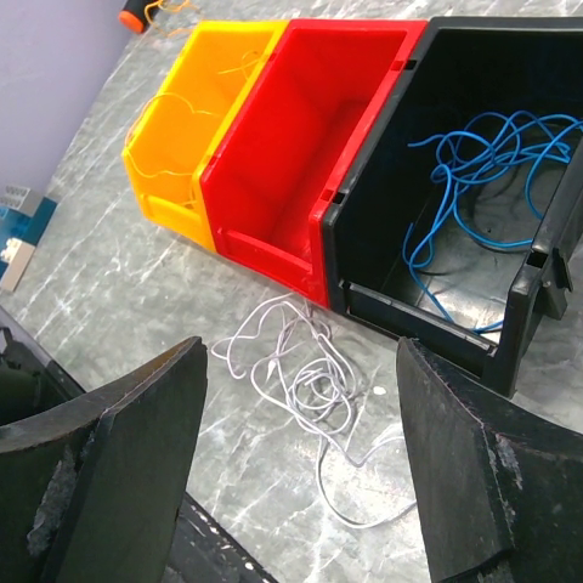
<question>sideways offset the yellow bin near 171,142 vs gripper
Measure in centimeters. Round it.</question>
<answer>13 centimetres to the left</answer>
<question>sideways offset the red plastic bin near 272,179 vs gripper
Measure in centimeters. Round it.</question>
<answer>3 centimetres to the left</answer>
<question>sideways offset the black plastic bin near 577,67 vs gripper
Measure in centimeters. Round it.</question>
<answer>14 centimetres to the right</answer>
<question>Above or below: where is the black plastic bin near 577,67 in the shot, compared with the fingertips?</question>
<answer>above</answer>
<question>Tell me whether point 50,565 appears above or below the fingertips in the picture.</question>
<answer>below</answer>
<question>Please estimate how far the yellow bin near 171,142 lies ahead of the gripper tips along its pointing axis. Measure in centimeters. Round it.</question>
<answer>about 29 centimetres</answer>
